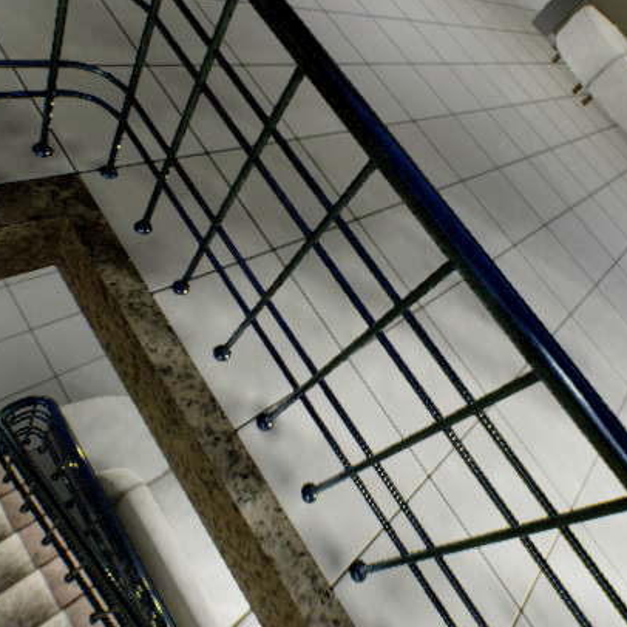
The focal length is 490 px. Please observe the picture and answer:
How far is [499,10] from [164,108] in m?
4.96

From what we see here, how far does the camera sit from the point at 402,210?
2435mm

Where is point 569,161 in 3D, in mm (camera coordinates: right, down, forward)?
(2177, -1296, 3828)

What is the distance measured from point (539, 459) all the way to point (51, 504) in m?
2.64

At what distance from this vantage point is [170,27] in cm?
229

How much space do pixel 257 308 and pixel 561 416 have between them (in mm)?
1627

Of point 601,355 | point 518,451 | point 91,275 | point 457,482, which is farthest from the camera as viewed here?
point 601,355

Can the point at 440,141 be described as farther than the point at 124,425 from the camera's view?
No

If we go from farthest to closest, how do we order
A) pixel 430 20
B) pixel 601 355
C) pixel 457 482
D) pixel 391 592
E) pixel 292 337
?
1. pixel 430 20
2. pixel 601 355
3. pixel 457 482
4. pixel 391 592
5. pixel 292 337

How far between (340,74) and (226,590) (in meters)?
4.06

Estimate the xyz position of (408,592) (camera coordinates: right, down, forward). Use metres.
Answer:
(0.30, 0.81, 1.57)

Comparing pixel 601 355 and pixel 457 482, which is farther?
pixel 601 355

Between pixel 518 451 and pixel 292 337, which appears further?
pixel 518 451

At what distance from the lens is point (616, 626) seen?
1849mm

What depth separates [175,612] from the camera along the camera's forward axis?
3.74m

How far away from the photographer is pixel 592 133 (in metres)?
4.49

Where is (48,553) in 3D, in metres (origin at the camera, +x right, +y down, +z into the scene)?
(-1.73, 1.55, 3.83)

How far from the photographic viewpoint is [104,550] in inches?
166

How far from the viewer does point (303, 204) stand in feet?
7.00

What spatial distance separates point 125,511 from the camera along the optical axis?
3.76 m

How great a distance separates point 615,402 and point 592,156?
2727mm

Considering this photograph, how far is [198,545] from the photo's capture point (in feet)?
13.5

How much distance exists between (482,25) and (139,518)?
5.18 m
